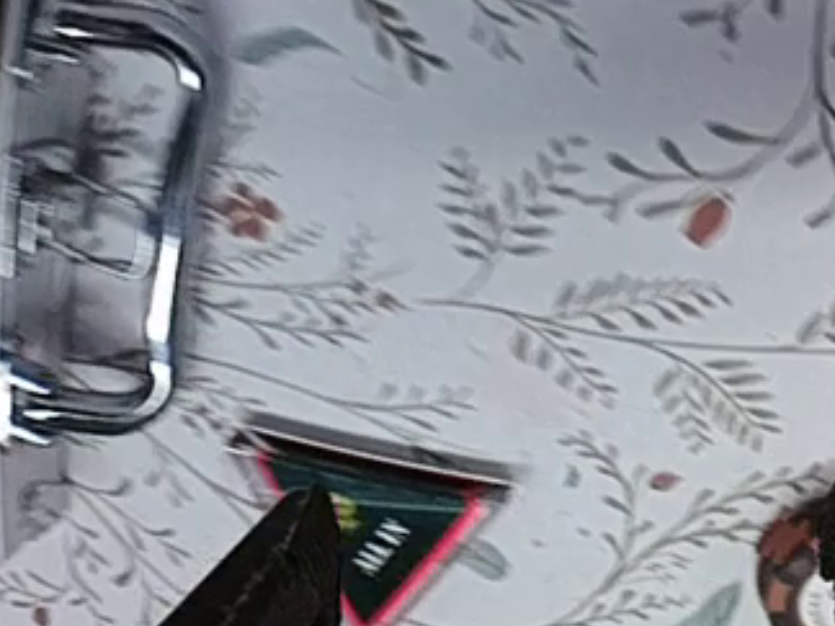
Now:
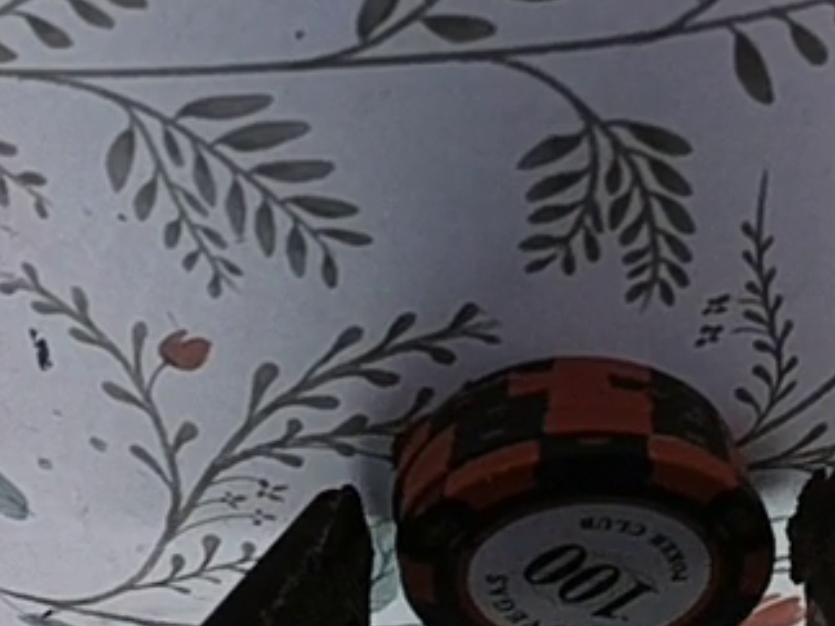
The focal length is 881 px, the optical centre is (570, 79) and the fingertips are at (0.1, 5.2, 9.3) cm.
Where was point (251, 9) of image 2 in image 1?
[749, 323]
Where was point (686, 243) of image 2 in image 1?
out of view
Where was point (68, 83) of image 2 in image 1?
[646, 346]
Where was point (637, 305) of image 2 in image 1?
out of view
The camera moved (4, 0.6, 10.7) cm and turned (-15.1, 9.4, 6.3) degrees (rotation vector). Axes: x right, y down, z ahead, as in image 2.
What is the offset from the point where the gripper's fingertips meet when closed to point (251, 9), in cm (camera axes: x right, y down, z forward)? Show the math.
Same point in image 1: (749, 323)
Lens distortion: too large to triangulate
Depth: about 7.8 cm
Right of the camera: about -3.0 cm
Down from the camera: about -0.7 cm
From the fingertips = (right, down, depth) - fingertips = (-3.0, -0.7, 7.8) - (0.1, 5.2, 9.3) = (-3.1, -5.9, -1.5) cm
Is that point where the fingertips would close? no
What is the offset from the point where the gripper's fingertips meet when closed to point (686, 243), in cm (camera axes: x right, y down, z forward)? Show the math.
Same point in image 1: out of view, so can't triangulate
Depth: about 8.7 cm
Right of the camera = (x - centre x) * depth / focal length = (686 - 570) * 8.7 / 881 = 1.1 cm
Down from the camera = (y - centre y) * depth / focal length = (243 - 79) * 8.7 / 881 = 1.6 cm
From the fingertips = (right, down, depth) - fingertips = (1.1, 1.6, 8.7) - (0.1, 5.2, 9.3) = (1.0, -3.6, -0.6) cm
Is that point where the fingertips would close? no
